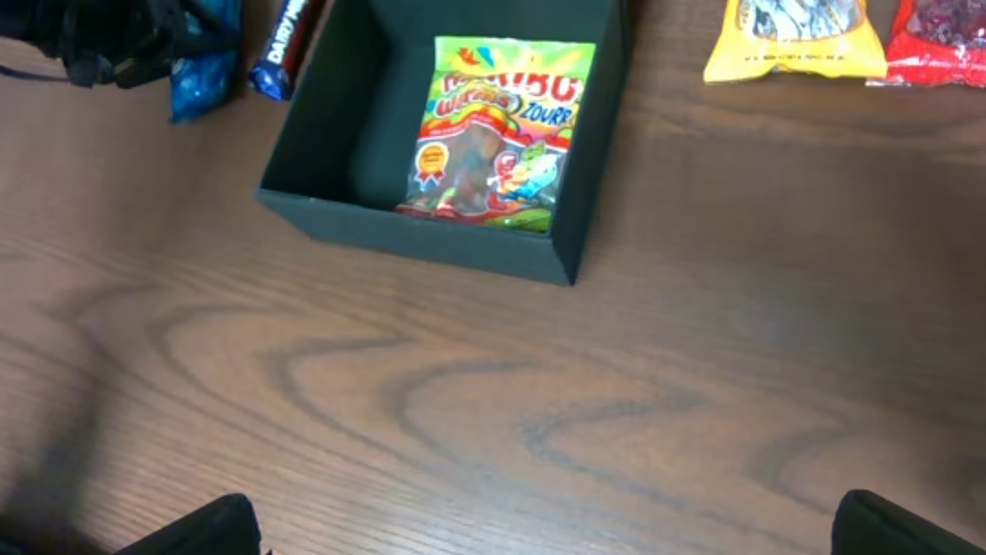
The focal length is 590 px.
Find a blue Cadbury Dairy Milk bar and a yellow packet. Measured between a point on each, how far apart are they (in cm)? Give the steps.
Blue Cadbury Dairy Milk bar: at (274, 73), depth ≈ 47.1 cm
Yellow packet: at (785, 35), depth ≈ 38.6 cm
Offset in the image plane ≈ 37.6 cm
Depth offset = 47.1 - 38.6 = 8.5 cm
Straight-line distance = √(offset in the image plane² + depth offset²) = √(37.6² + 8.5²) = 38.5 cm
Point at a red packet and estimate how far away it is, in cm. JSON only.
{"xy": [966, 42], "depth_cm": 36.1}
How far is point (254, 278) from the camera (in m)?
0.446
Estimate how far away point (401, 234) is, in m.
0.373
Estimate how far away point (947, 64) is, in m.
0.362
